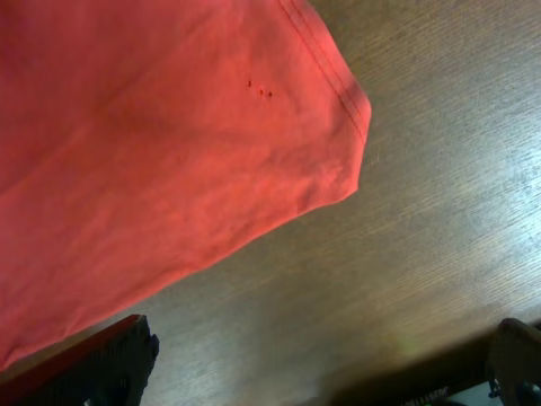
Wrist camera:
(1) Determine, in the wrist camera frame, whether the TCP must shift up or down to point straight at the red cloth at 168,114.
Solution: Up
(2) how far in front of the tool tip is the red cloth at 168,114, along the approach
Measure in inches. Spell it out.
Solution: Six inches
(3) Align with the red cloth at 168,114: left or right?
Solution: Left
